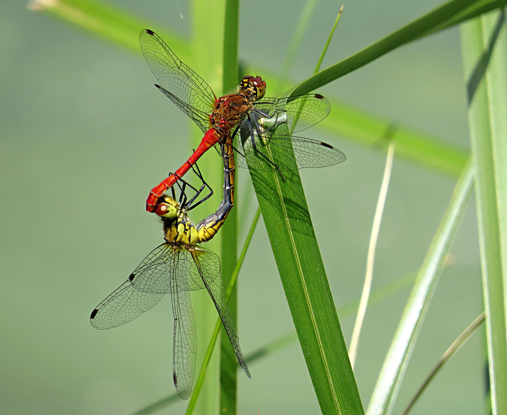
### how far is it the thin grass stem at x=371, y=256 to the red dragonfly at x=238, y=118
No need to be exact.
5 cm

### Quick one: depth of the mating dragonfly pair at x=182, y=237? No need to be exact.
9 cm

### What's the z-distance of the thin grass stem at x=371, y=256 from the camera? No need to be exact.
10 cm

